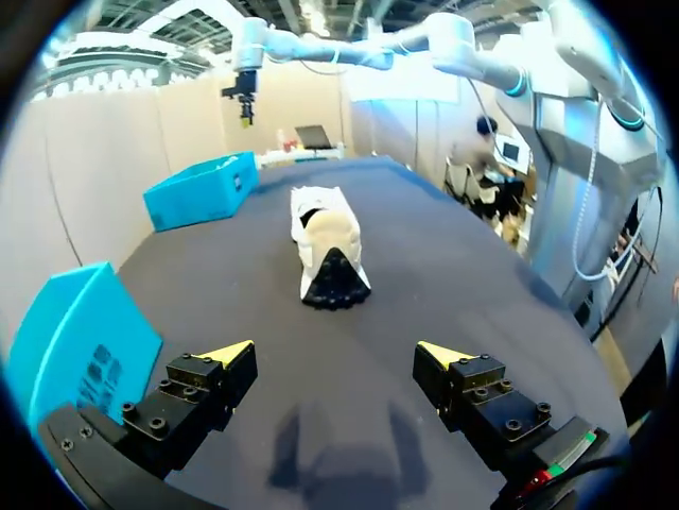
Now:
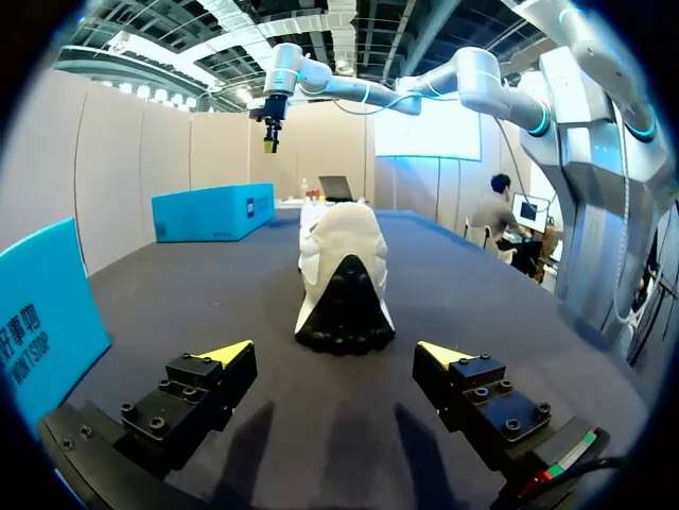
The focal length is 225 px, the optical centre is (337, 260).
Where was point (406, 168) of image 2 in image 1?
[383, 111]
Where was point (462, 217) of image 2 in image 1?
[442, 156]
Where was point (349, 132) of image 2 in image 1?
[321, 80]
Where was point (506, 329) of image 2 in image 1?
[462, 283]
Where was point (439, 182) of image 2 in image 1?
[418, 124]
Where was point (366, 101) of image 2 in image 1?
[336, 61]
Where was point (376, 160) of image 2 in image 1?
[351, 106]
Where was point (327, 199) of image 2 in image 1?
[305, 148]
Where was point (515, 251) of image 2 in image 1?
[497, 190]
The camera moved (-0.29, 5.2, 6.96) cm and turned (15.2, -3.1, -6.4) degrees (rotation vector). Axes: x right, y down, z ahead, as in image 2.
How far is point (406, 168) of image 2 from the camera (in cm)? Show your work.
In image 1: (383, 111)
Lens distortion: too large to triangulate
Depth ≈ 216.9 cm
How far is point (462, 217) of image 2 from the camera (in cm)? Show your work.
In image 1: (442, 156)
Lens distortion: too large to triangulate
Depth ≈ 214.3 cm
